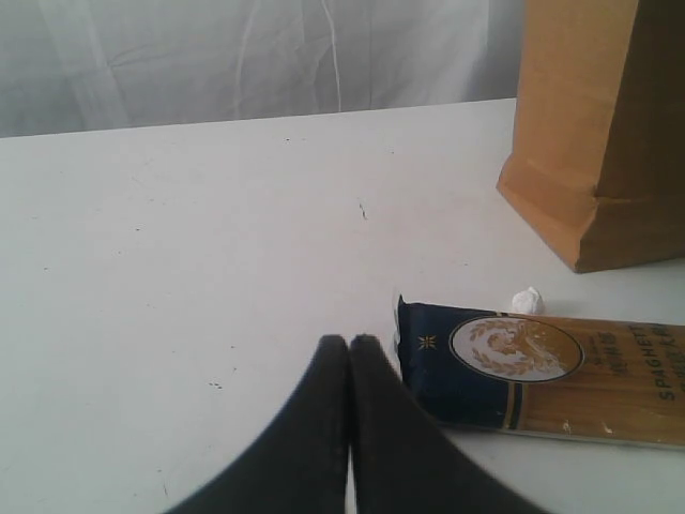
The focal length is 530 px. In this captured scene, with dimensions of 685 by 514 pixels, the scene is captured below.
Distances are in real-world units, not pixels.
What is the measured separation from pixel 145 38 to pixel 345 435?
731mm

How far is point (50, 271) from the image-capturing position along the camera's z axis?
43.6 centimetres

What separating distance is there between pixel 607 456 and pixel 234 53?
64.4 centimetres

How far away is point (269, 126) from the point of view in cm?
69.8

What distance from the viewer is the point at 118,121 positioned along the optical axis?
0.756 meters

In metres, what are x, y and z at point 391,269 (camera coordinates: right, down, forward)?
(0.040, 0.029, 0.425)

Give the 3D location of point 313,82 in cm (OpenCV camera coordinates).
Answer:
(-4.1, -21.7, 76.5)

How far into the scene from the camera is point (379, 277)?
1.364ft

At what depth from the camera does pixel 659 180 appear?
37.0 cm

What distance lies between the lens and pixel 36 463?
0.289m

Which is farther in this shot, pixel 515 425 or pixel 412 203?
pixel 412 203

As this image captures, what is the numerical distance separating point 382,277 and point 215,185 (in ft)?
0.769

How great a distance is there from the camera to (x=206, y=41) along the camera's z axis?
715 mm

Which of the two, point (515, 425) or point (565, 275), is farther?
point (565, 275)

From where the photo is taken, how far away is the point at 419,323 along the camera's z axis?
0.327 metres

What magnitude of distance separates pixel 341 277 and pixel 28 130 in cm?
58.2

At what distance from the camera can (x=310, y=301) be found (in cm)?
39.4

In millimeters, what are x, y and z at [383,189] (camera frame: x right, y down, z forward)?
(43, -45, 542)

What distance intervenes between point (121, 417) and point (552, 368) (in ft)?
0.819

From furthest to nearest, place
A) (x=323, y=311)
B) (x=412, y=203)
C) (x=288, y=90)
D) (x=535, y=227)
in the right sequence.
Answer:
(x=288, y=90) > (x=412, y=203) > (x=535, y=227) > (x=323, y=311)

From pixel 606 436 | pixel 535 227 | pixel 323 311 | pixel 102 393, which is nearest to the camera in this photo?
pixel 606 436

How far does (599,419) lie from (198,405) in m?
0.225

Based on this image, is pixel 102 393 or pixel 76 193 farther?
pixel 76 193
